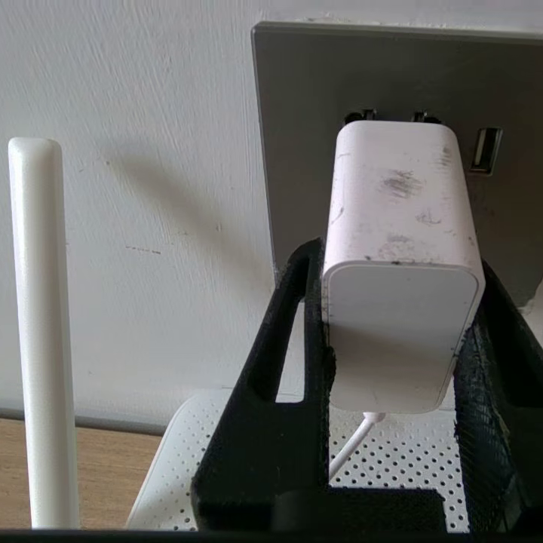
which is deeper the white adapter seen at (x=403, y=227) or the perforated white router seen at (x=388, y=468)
perforated white router

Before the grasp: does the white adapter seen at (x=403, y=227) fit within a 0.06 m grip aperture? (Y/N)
Y

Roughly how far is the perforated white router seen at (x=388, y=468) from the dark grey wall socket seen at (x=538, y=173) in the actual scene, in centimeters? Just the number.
13.0

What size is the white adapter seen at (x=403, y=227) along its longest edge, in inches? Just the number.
2.7

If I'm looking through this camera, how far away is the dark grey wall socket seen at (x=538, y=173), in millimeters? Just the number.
123

